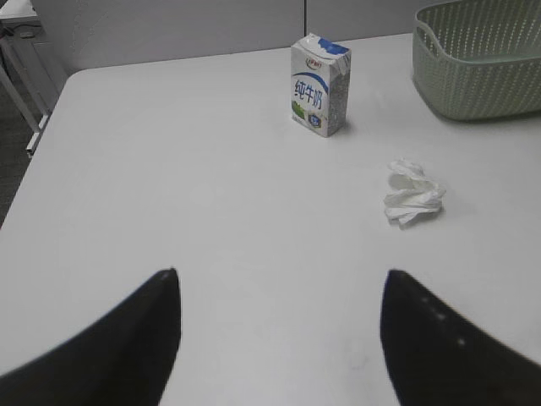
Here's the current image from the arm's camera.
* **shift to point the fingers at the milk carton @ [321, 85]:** right 5.2 cm / up 1.4 cm
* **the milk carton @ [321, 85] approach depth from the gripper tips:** 37.4 cm
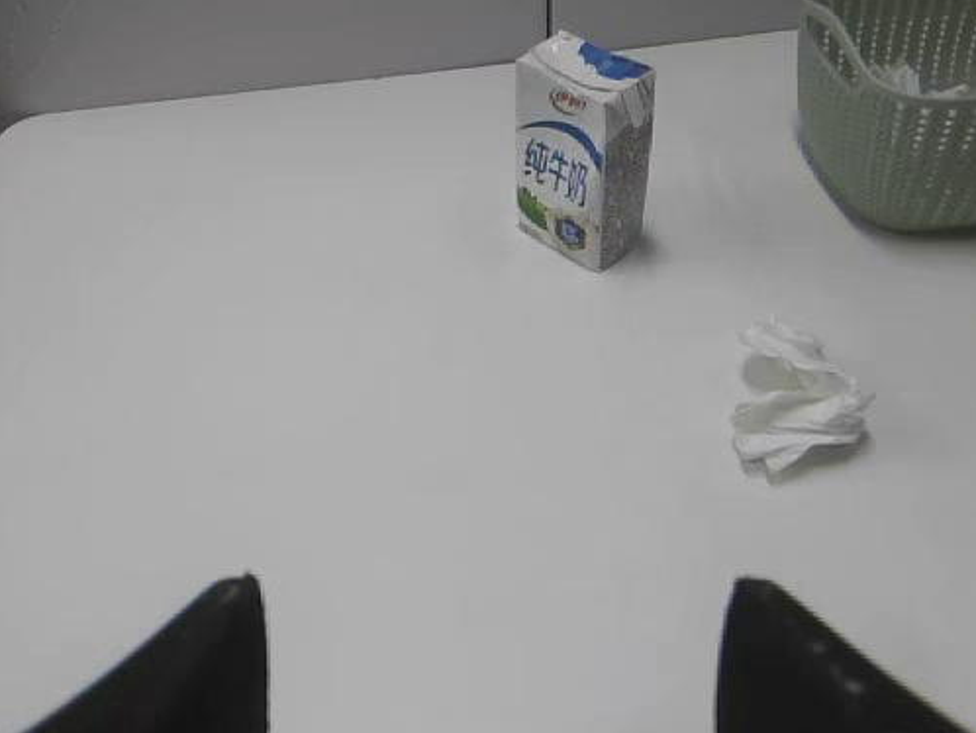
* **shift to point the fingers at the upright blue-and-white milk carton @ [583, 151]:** right 5.1 cm / up 1.3 cm
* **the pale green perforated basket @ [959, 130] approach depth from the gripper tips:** 37.3 cm
